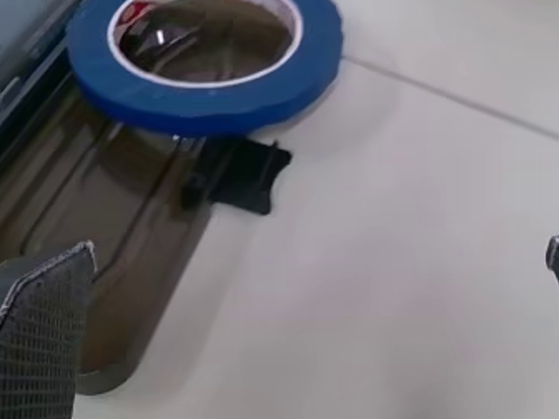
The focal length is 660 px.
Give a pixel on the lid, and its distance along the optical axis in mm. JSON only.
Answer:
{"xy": [117, 248], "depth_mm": 218}

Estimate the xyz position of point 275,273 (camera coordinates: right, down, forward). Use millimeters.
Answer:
(-2, 21, 219)

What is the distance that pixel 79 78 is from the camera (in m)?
0.251

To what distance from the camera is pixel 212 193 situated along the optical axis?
23.6 cm

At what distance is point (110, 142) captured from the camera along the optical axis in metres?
0.252

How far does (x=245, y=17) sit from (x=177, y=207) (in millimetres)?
103

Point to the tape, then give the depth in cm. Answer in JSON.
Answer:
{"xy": [203, 39], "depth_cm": 28.3}

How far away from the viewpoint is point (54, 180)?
0.240m

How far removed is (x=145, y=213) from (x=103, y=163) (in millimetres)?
32

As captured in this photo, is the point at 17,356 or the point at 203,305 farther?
the point at 203,305

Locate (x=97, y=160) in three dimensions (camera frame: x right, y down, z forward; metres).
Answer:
(-0.069, -0.019, 0.246)

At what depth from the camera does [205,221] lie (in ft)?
0.760

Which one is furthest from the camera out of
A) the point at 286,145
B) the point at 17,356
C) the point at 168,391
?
the point at 286,145

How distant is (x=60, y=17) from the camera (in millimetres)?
286

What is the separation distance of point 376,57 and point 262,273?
131mm

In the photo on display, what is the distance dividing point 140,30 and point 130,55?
0.64 inches

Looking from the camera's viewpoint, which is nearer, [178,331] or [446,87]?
[178,331]

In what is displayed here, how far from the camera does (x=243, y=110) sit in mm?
236

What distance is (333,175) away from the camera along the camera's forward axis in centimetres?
25.1
